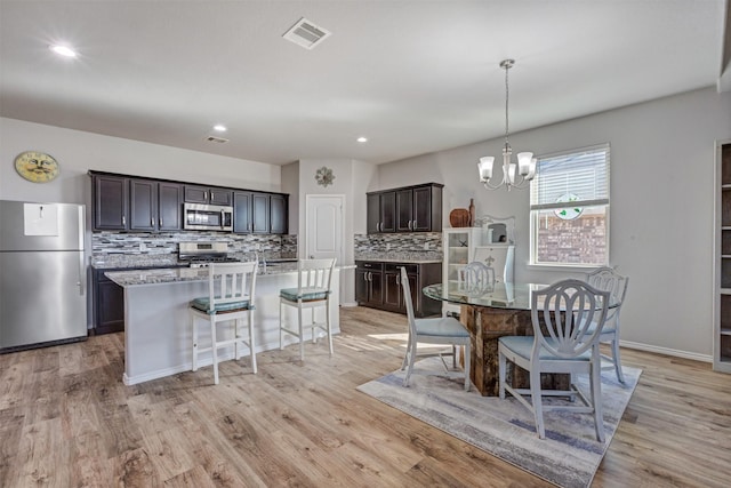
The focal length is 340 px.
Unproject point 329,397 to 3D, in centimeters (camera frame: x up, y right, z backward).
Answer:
(-119, -28, -266)

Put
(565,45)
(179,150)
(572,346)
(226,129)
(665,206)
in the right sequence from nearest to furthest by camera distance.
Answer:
1. (572,346)
2. (565,45)
3. (665,206)
4. (226,129)
5. (179,150)

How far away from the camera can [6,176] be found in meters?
4.20

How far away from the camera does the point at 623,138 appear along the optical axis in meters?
3.90

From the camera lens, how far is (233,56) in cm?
283

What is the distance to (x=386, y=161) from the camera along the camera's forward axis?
6574mm

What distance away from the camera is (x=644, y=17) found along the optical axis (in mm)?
2328

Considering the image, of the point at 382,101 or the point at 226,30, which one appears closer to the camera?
the point at 226,30

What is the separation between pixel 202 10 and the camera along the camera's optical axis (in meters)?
2.26

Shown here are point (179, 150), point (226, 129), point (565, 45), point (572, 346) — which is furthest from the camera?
point (179, 150)

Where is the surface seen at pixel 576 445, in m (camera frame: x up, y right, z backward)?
(-1.18, 1.24, -2.01)

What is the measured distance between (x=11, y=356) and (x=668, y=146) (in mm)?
7259

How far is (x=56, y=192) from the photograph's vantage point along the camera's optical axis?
4.52 meters

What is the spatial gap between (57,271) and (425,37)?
4.59 metres

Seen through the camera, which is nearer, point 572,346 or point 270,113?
point 572,346

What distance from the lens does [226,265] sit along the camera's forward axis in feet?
9.41

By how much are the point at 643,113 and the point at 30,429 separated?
6.04m

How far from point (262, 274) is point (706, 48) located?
13.8ft

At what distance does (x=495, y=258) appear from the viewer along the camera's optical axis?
4801 millimetres

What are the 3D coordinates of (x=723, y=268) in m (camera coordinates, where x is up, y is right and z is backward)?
(-0.23, 3.41, -3.27)

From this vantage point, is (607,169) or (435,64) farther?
(607,169)

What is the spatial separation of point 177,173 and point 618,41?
5.80m

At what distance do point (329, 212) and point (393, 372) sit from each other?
3.75 meters
